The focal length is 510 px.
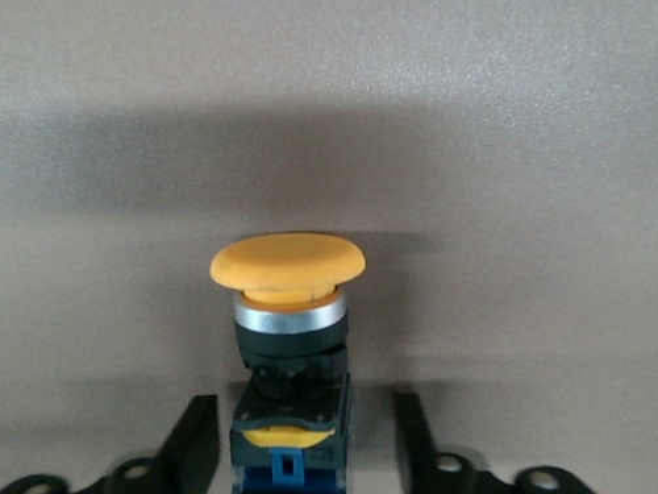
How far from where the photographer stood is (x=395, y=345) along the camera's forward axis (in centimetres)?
15.1

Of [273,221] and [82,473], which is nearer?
[273,221]

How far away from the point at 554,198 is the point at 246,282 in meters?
0.085

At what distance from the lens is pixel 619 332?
14.5 centimetres

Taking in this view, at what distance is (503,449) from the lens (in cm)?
15.7

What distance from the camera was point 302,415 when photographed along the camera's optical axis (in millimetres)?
126

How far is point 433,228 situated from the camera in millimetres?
142

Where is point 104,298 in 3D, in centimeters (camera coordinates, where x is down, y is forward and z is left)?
(1.5, 15.4, 6.7)

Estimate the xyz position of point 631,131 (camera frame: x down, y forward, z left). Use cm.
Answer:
(-3.1, 13.1, -8.0)

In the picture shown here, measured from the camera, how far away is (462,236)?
14.2cm

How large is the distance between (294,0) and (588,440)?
153 mm

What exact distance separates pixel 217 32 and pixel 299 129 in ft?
0.108

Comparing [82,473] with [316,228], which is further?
[82,473]

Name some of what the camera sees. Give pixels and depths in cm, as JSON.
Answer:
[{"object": "button", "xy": [290, 295], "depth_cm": 12.9}]

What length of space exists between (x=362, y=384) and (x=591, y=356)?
6.8cm

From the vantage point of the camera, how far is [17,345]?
0.525 feet

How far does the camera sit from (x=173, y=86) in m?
0.137
